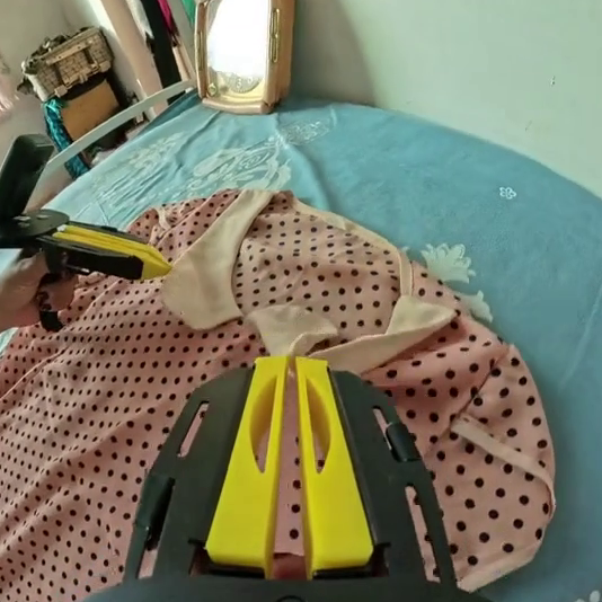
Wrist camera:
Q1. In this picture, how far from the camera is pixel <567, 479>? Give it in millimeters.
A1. 150 mm

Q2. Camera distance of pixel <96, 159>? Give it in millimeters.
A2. 1716 mm

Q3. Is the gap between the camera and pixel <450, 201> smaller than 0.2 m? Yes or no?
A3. no

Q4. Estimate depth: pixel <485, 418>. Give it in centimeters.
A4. 18.4 cm

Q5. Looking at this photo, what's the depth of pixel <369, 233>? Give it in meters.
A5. 0.325 m

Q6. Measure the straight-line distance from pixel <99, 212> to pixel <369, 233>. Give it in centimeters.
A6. 55.0 cm

